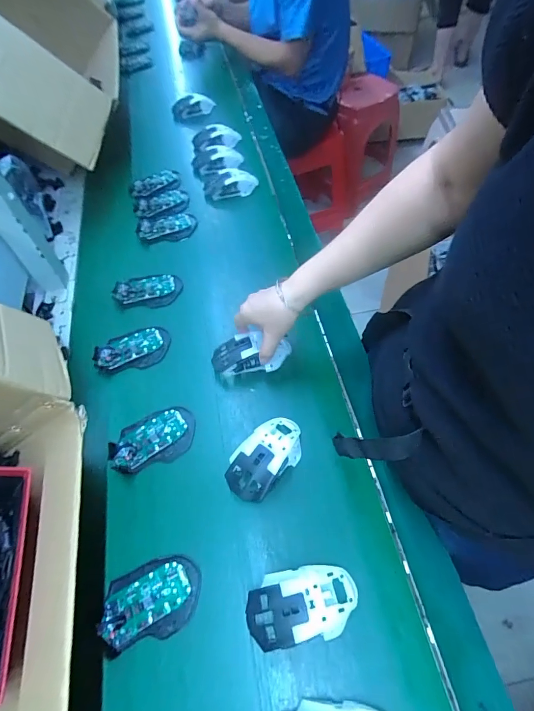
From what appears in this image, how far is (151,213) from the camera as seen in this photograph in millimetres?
767

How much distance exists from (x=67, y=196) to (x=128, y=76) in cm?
57.9

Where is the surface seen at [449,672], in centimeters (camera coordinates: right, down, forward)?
(18.0, 31.4, 37.4)

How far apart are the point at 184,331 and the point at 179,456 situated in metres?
0.211

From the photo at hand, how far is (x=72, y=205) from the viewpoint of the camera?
2.654ft

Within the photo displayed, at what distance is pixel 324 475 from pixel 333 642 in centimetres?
17.0

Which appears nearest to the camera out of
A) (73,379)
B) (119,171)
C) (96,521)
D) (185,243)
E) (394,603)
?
(394,603)

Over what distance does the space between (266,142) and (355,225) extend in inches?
24.66

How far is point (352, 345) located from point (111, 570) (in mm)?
432

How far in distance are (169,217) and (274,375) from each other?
0.420m

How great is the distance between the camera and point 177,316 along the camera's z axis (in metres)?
0.635

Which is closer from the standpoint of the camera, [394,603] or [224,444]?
[394,603]

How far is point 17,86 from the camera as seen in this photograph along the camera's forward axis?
0.620 metres

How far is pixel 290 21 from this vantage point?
1.008 meters

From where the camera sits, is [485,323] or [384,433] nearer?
[485,323]

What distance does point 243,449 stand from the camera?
474mm

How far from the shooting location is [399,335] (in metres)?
0.392

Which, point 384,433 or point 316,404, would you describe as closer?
point 384,433

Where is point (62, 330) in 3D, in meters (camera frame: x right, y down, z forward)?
(-0.340, -0.041, 0.630)

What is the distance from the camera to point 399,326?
39.1cm

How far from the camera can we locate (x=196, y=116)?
99.8cm

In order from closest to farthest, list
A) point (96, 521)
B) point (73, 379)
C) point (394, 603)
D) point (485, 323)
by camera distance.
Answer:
1. point (485, 323)
2. point (394, 603)
3. point (96, 521)
4. point (73, 379)

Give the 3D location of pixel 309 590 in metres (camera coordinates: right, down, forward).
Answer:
(0.044, 0.241, 0.388)
